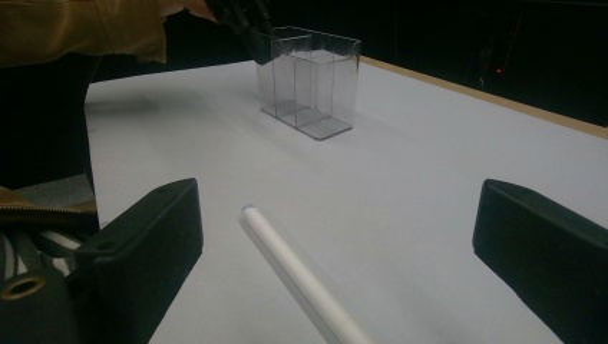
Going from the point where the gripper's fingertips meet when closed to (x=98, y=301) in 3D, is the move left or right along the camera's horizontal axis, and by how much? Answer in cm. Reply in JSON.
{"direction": "left", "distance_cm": 4.6}

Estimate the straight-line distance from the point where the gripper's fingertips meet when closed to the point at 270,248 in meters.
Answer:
0.113

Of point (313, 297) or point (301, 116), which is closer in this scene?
point (313, 297)

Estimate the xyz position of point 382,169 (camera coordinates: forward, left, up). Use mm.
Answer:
(309, -78, 2)

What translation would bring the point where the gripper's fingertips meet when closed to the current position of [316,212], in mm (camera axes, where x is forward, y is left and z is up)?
(141, -1, -27)

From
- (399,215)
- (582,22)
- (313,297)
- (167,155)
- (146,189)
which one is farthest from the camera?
(582,22)

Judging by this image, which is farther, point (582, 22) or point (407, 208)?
point (582, 22)

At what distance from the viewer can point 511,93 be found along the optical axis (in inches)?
75.91

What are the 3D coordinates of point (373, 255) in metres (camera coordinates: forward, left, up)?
(0.215, -0.048, -0.058)

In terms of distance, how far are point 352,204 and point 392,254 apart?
2.35 inches

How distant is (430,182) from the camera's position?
29.0 cm

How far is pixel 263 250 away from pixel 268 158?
12.9cm

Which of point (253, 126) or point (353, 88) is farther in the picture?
point (253, 126)

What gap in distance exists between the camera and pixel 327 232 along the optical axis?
9.20 inches

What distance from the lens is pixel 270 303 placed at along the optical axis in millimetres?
184

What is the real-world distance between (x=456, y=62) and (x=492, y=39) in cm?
44.5

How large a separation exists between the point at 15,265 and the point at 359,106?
406 mm

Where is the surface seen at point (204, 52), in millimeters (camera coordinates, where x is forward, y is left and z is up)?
(1023, 327, 394)

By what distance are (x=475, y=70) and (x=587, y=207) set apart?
1.822 meters

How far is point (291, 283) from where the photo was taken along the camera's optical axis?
195 mm

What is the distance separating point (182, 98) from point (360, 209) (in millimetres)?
350

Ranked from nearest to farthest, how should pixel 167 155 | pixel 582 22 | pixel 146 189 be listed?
pixel 146 189 → pixel 167 155 → pixel 582 22

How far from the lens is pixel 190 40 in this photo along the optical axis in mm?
989

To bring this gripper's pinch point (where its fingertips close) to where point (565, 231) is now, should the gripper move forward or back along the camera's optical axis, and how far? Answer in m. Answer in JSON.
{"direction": "back", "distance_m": 0.048}

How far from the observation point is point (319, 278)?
0.199 meters

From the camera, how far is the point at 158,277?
0.067 meters

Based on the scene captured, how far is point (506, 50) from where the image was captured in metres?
1.893
